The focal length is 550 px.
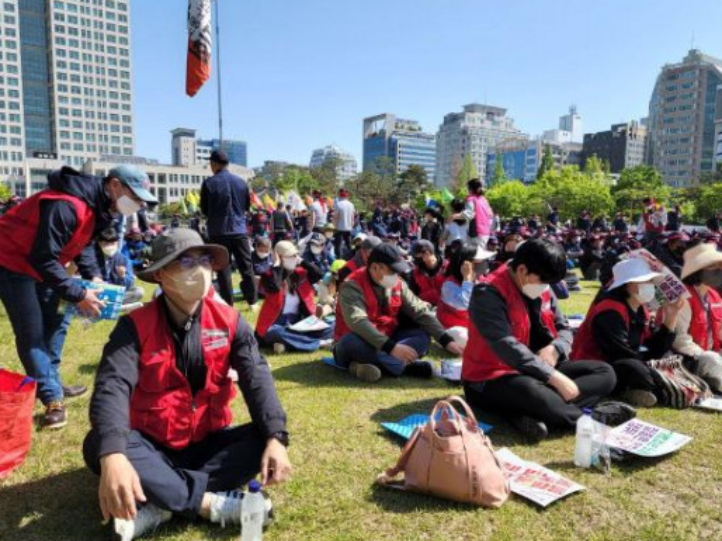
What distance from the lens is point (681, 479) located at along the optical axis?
9.84ft

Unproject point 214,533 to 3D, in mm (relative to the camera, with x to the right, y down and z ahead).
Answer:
(-649, 1162, 2422)

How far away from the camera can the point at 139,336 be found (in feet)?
8.06

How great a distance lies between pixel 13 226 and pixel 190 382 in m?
1.81

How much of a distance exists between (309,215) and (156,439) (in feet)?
47.7

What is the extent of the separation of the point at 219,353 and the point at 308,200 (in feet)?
55.9

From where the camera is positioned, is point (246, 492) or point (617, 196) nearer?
point (246, 492)

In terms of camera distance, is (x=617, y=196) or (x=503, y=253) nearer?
(x=503, y=253)

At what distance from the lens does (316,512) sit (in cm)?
262

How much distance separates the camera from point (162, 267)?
2437 millimetres

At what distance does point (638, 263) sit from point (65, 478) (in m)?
3.92

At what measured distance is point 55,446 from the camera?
10.9 feet

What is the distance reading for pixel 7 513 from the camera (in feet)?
8.53

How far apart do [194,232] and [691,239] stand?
505cm

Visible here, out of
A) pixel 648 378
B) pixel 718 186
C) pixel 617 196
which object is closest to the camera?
pixel 648 378

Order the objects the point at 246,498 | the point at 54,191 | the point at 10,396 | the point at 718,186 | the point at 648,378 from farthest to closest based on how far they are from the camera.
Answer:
the point at 718,186 > the point at 648,378 > the point at 54,191 > the point at 10,396 > the point at 246,498

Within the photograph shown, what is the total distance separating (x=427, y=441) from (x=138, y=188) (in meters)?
2.35

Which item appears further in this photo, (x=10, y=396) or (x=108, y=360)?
(x=10, y=396)

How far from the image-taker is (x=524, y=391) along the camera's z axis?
3529 mm

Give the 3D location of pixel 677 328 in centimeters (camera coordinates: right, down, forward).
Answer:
(260, 47, 456)

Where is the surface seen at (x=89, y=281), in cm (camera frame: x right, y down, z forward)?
(-209, 9, 424)

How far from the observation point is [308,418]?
12.7ft

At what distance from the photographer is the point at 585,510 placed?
265 centimetres
